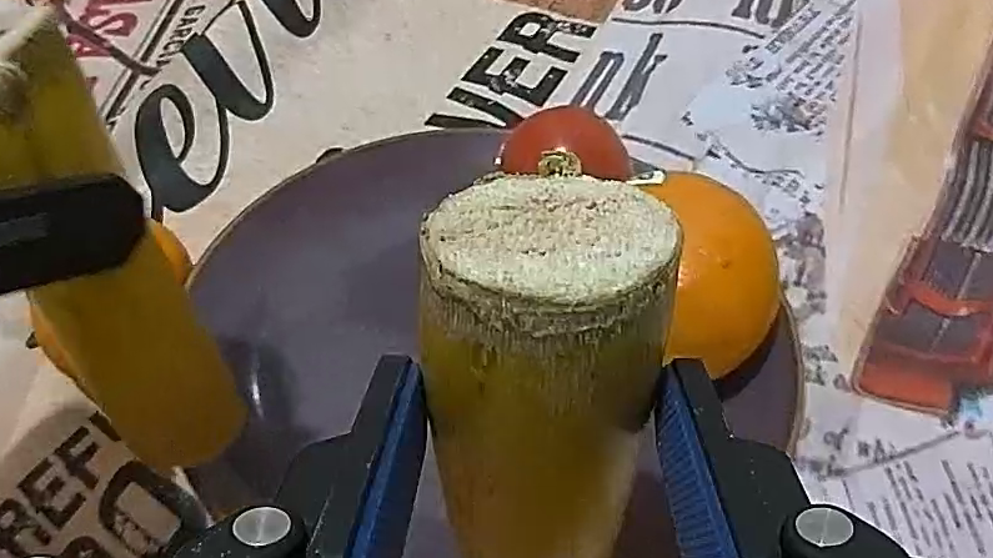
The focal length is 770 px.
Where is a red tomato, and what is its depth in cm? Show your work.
Position in the image: (566, 130)
Edges: (507, 137), (622, 145)
Span in pixels = √((622 - 507)² + (145 - 137)²) = 115 px
Physical span ≈ 3.9 cm
Distance = focal length × physical span / span in pixels = 770 × 3.9 / 115 = 26.1 cm
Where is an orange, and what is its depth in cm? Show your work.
Position in the image: (726, 300)
Edges: (707, 178), (730, 374)
Span in pixels = √((730 - 707)² + (374 - 178)²) = 197 px
Physical span ≈ 5.7 cm
Distance = focal length × physical span / span in pixels = 770 × 5.7 / 197 = 22.3 cm
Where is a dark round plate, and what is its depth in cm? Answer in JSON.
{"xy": [309, 288], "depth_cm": 25.3}
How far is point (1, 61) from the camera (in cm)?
11.6
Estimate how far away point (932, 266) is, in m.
0.252
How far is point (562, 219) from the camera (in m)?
0.107
